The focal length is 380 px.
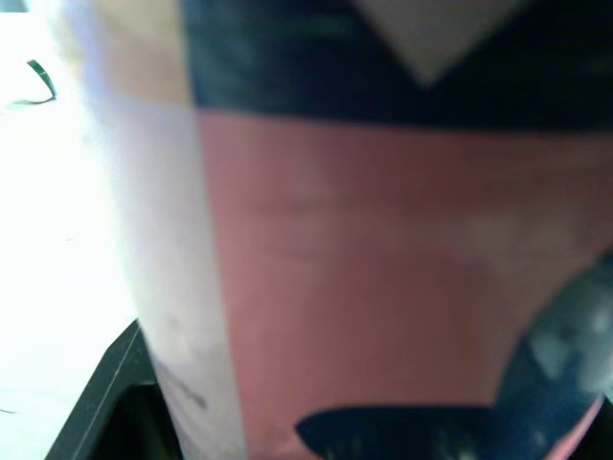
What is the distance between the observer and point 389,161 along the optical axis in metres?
0.052

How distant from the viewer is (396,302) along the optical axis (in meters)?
0.047

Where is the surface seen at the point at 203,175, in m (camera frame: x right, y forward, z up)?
(-0.014, 0.050, 0.007)

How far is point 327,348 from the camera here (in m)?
0.047

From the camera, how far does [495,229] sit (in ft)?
0.186

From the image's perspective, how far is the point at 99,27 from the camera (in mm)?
52

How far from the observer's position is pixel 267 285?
49 millimetres

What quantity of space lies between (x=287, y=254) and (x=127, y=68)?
0.111 ft

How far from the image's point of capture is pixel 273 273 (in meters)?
0.049

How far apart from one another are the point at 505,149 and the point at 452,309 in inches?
1.00

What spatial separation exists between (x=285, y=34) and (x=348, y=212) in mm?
24

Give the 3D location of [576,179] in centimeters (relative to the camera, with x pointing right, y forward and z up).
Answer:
(3.6, 5.1, 0.7)

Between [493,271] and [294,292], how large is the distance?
0.096 ft

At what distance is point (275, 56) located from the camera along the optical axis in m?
0.048

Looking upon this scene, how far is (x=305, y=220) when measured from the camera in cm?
4.8

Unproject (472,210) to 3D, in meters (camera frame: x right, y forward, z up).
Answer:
(0.025, 0.057, 0.003)

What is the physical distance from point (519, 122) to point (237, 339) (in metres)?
0.049

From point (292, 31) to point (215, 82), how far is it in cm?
1.2
